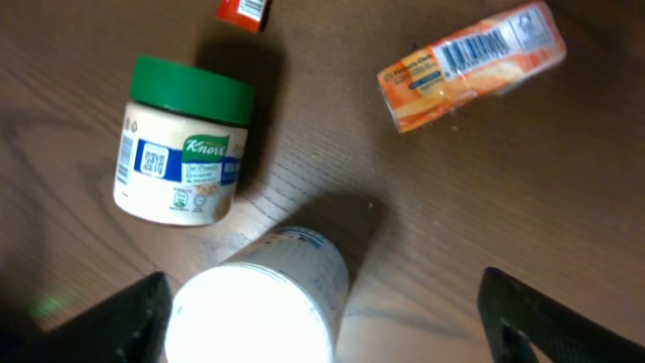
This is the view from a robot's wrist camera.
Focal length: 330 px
Prompt: How far from the camera would you say the small orange packet at (x=496, y=53) is?
a) 3.0 cm
b) 13.9 cm
c) 6.5 cm
Response: b

Prompt: Width across the small orange packet at (x=496, y=53), please.
a) 1.7 cm
b) 2.9 cm
Response: b

Prompt: Estimate depth: the jar at (x=186, y=119).
a) 9.7 cm
b) 46.5 cm
c) 16.3 cm
d) 27.6 cm
Response: c

Prompt: How far is the small orange packet at (x=496, y=53) located from the white round container at (x=258, y=307)?
a) 23.9 cm
b) 9.3 cm
c) 14.9 cm
Response: c

